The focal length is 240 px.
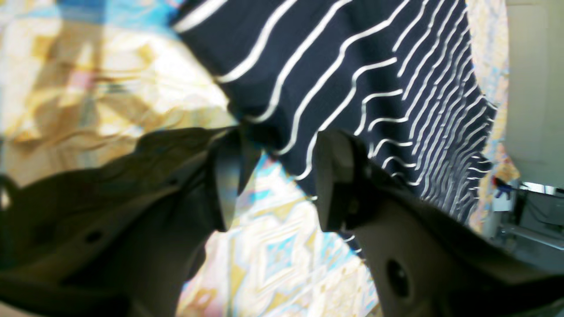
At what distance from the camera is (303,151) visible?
0.17 metres

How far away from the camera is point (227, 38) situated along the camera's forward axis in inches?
4.95

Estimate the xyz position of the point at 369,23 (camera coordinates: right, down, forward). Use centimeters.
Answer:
(6.5, -10.7, 18.5)

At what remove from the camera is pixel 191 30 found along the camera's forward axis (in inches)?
4.50

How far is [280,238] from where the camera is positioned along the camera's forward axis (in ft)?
0.58

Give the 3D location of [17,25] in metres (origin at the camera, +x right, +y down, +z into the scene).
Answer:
(-0.092, -0.046, 0.079)

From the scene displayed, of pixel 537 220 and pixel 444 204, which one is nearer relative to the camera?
pixel 444 204

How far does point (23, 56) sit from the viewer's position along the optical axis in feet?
0.27

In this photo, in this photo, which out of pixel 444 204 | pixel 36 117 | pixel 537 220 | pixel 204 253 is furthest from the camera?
pixel 537 220

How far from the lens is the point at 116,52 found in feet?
0.32

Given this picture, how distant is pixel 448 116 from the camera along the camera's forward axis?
1.295ft

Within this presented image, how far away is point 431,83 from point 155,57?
1.094ft

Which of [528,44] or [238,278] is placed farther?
[528,44]

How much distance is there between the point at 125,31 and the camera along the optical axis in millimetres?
98

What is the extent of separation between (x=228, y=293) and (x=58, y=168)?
11.4 centimetres

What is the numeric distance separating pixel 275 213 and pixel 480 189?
83.1 cm

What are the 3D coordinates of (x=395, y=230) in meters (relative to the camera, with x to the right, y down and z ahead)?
(0.032, 0.021, 0.071)

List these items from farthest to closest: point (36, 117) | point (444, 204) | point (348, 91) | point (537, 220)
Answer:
point (537, 220), point (444, 204), point (348, 91), point (36, 117)

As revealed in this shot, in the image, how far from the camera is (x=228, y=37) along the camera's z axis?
126mm

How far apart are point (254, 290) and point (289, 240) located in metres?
0.04

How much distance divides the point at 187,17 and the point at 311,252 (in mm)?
184

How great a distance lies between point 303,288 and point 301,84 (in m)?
0.16
